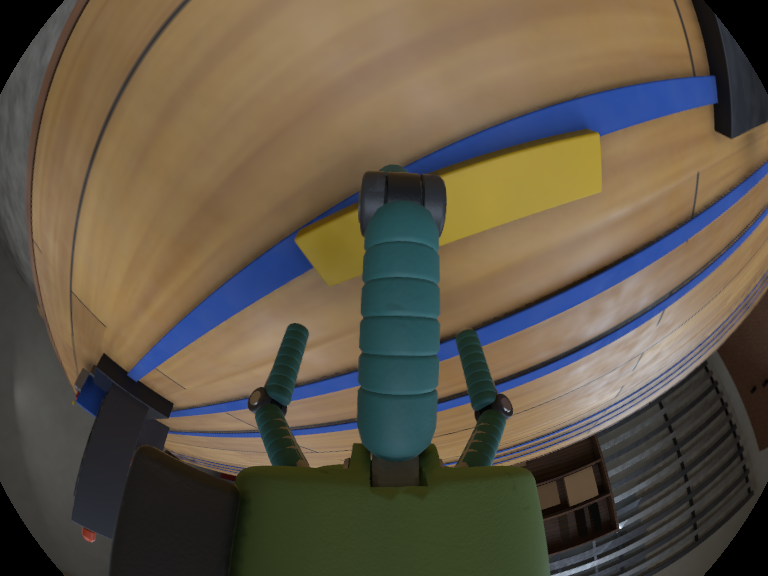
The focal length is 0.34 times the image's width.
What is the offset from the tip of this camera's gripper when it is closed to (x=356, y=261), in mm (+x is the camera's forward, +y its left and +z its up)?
(19, 17, 19)

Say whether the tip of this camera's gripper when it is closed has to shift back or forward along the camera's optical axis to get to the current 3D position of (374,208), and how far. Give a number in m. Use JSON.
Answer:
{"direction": "back", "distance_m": 0.086}

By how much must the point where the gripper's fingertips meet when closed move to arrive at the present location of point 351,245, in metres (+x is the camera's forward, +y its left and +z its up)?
(0.012, 0.019, 0.027)

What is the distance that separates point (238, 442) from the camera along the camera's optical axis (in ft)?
1.85

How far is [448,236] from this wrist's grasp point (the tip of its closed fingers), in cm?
4.8

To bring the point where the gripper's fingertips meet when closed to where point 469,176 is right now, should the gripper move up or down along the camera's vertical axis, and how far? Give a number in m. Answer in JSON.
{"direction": "up", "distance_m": 0.059}

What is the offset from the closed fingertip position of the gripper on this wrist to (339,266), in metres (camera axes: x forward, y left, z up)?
(0.021, 0.027, 0.016)

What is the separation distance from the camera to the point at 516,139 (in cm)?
11.0

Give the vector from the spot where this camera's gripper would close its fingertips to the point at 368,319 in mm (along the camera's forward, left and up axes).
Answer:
(-90, 3, -2)

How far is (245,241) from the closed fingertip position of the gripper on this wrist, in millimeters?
106

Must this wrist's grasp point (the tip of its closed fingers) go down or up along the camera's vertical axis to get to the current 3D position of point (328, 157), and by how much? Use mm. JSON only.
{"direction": "up", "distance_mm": 74}

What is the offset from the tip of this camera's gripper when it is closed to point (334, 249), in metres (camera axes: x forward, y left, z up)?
(0.013, 0.029, 0.025)

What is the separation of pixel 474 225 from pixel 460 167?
0.03m

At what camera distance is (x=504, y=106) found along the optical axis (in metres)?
0.10

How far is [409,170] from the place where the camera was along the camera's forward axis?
12.5 centimetres

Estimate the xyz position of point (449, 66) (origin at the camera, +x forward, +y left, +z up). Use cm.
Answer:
(9.3, -3.2, 11.0)

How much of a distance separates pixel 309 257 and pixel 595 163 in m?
0.18

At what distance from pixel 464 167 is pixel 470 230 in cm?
3.6

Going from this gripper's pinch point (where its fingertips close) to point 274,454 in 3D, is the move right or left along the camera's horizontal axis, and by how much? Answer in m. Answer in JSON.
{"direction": "left", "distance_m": 0.042}

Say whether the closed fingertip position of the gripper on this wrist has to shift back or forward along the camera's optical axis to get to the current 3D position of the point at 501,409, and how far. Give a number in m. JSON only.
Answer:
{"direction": "back", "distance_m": 0.027}
